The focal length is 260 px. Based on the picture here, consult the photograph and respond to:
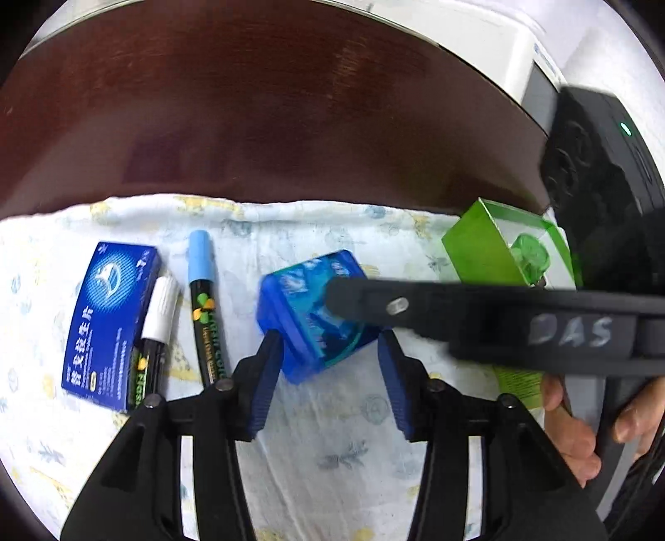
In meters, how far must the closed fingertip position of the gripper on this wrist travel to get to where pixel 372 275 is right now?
0.090

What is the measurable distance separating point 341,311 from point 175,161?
5.43 inches

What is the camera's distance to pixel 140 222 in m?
0.140

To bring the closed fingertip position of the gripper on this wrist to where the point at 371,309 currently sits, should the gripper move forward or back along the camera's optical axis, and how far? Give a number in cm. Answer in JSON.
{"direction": "back", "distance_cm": 3.9}

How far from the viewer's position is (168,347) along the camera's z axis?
127 millimetres

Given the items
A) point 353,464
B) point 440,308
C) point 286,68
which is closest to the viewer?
point 440,308

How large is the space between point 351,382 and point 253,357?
0.085 m

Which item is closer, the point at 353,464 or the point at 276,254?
the point at 353,464

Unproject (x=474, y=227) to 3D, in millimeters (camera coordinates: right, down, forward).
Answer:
(139, -45, 221)

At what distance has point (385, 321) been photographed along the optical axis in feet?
0.284

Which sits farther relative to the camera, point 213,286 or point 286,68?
point 213,286

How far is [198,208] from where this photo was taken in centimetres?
15.4

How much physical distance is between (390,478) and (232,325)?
5.81 inches

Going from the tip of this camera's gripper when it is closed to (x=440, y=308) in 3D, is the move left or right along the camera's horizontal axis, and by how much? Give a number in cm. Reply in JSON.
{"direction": "right", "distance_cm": 3.2}

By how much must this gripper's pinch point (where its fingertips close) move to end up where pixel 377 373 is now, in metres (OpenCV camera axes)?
(0.031, 0.035, 0.034)

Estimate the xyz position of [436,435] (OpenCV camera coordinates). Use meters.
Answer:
(0.028, 0.045, 0.055)

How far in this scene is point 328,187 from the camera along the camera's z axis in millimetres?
190

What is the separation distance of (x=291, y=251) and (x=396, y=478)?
0.185 metres

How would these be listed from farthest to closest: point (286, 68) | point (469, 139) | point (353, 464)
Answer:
1. point (469, 139)
2. point (353, 464)
3. point (286, 68)

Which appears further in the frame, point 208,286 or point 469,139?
point 469,139

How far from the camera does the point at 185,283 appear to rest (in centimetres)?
15.2

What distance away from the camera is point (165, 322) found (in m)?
0.123

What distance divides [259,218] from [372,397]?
0.488 feet

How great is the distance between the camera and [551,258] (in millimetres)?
330

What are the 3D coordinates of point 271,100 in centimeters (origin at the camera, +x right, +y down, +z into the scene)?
(-3.5, -9.7, 11.8)

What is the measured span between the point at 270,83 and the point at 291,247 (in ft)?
0.395

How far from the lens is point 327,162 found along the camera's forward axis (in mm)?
168
